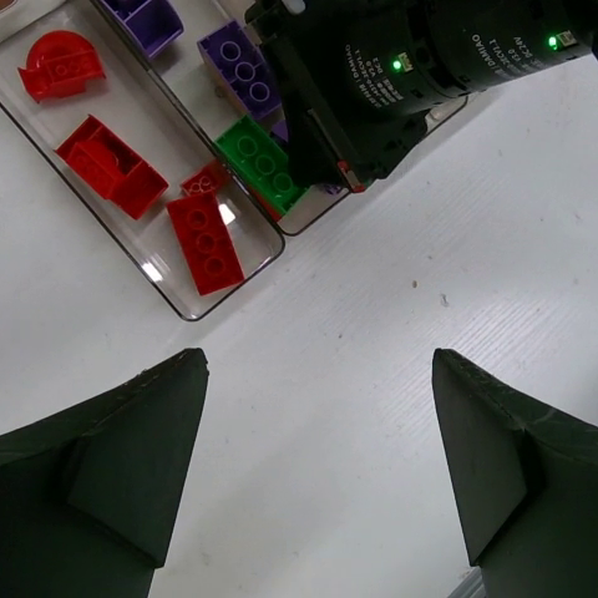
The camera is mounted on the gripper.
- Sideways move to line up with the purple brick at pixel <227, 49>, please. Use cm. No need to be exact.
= left: 7
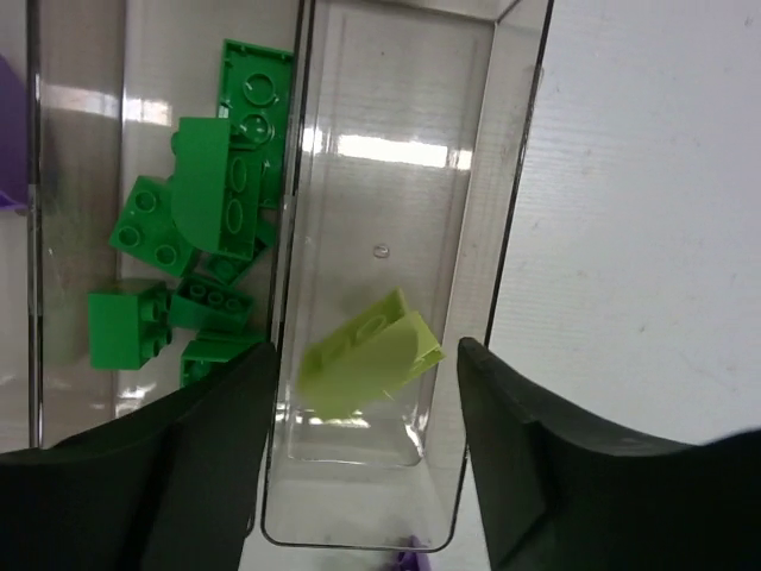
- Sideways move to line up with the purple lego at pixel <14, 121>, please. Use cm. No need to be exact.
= left: 14
